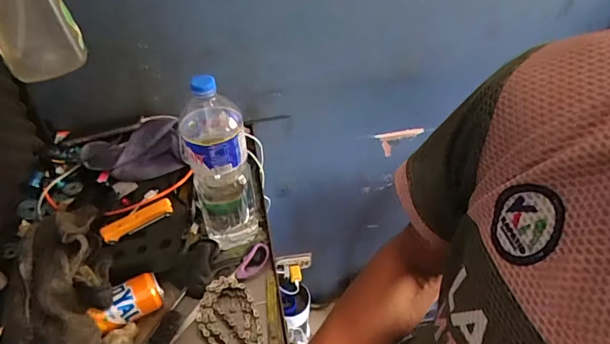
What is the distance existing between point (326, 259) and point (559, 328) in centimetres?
118.5

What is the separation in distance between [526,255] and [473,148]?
83mm

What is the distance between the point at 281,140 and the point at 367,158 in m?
0.24

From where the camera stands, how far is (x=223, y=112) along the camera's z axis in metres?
0.61

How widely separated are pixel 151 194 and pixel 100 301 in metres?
0.19

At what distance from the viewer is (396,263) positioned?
0.46 m

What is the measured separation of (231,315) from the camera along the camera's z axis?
62.4 centimetres

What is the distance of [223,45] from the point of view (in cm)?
90.6

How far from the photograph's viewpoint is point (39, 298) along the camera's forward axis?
55.6 centimetres

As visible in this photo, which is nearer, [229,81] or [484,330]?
[484,330]

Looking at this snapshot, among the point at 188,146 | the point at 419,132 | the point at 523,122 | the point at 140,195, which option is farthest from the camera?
the point at 419,132

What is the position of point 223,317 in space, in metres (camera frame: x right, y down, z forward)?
(-0.121, 0.215, 0.616)

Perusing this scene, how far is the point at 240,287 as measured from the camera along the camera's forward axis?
0.65 m

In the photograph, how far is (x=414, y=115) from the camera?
3.442 feet

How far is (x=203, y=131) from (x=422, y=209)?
0.38m

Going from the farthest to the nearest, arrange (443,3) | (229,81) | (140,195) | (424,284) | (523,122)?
(229,81)
(443,3)
(140,195)
(424,284)
(523,122)

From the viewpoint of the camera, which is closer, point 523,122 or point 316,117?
point 523,122

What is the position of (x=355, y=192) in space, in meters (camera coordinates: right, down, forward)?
(0.145, 0.060, 1.194)

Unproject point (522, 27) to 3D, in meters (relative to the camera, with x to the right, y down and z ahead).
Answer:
(0.519, -0.344, 0.990)

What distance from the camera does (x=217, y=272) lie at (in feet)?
2.15

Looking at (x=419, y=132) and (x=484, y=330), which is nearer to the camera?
(x=484, y=330)

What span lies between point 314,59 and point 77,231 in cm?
54.5

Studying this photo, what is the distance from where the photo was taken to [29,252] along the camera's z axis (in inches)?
22.86
